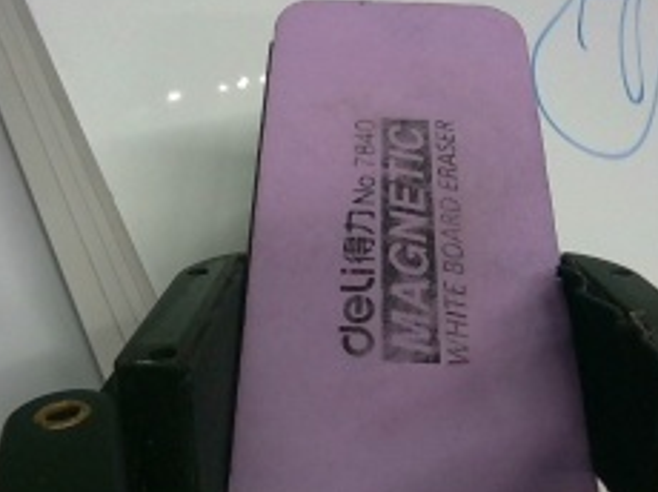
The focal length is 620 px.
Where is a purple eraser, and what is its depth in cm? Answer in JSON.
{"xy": [413, 481], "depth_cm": 8.4}
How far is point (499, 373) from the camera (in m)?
0.090
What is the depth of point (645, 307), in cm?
8.2
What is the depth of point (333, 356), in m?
0.090
